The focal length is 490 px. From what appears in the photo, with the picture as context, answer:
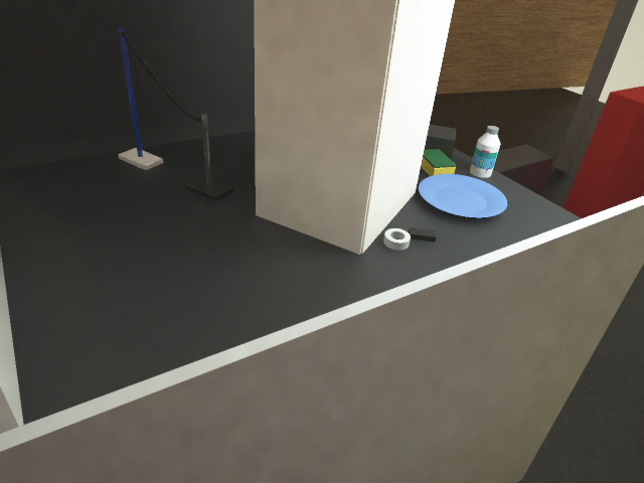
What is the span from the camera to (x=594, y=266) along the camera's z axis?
96.5 cm

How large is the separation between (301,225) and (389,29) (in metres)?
0.443

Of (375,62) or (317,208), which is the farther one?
(317,208)

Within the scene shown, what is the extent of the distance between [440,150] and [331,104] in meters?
0.604

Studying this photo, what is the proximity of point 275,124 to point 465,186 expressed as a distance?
1.893 feet

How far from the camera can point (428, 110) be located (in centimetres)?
109.8

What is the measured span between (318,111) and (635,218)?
64.6 cm

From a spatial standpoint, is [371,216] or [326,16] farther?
[371,216]

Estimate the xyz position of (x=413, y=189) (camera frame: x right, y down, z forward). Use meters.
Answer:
(0.228, -0.130, 1.222)

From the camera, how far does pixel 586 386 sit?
1.985 metres

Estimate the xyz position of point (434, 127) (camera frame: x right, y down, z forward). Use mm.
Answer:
(332, -338, 1446)

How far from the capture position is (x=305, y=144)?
3.117ft

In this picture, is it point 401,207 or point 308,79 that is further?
point 401,207

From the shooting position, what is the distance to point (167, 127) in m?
1.444

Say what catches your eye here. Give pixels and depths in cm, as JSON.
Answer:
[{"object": "box", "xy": [441, 139], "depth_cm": 138.5}, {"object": "block", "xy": [422, 234], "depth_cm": 106.8}, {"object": "plate", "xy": [463, 195], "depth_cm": 125.0}]

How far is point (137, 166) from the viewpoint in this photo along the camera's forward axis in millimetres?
1257

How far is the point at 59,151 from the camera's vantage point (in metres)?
1.324

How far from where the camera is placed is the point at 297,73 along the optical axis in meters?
0.885
